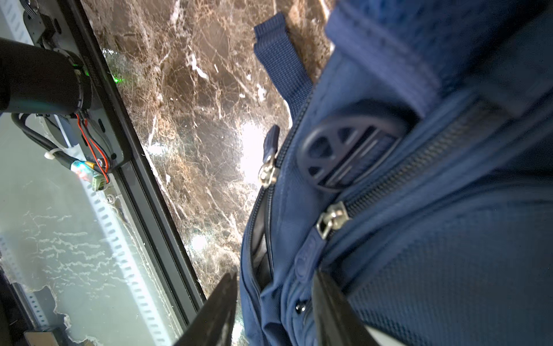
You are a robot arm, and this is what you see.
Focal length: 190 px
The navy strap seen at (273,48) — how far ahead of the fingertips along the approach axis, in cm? 10.3 cm.
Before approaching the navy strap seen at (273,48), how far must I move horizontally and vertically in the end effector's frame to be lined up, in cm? Left: 0.2 cm / up: 10.0 cm.
